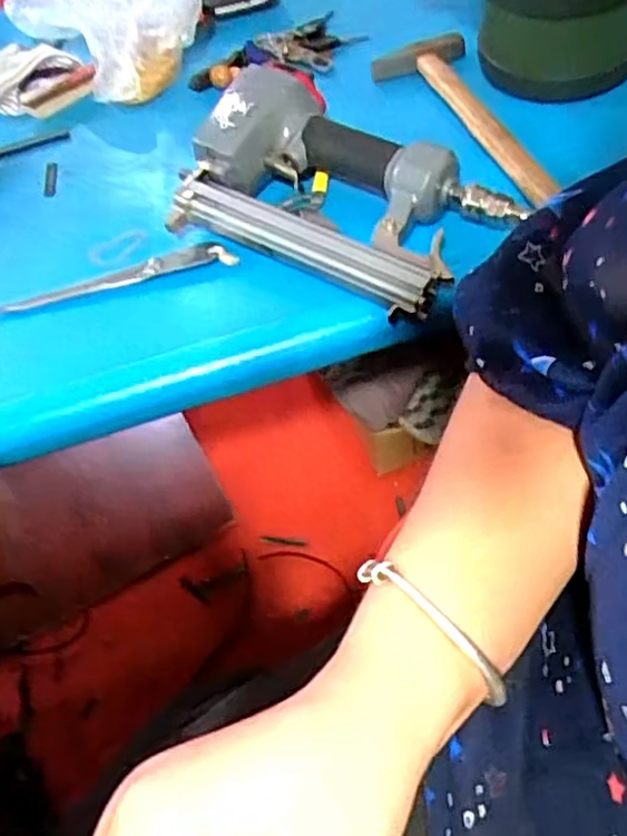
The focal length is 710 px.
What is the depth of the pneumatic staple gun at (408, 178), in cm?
53.3
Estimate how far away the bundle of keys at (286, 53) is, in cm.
68.8
